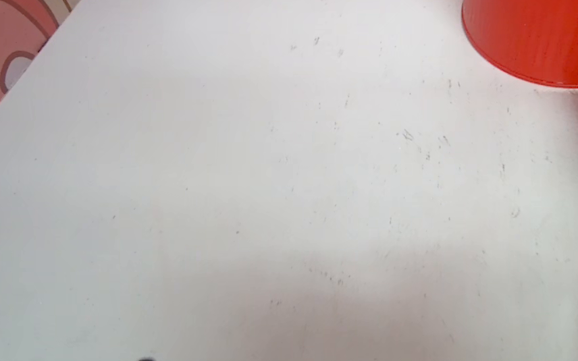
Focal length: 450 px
* **pixel (209, 310) z-depth:** 18.9 cm.
* **pixel (575, 342) range from camera:** 14.6 cm.
* **pixel (98, 135) range from camera:** 25.5 cm.
* **more distant: pixel (432, 307) or pixel (147, 282):** Pixel (147, 282).
* **spatial distance pixel (432, 307) to pixel (98, 135):** 18.5 cm.
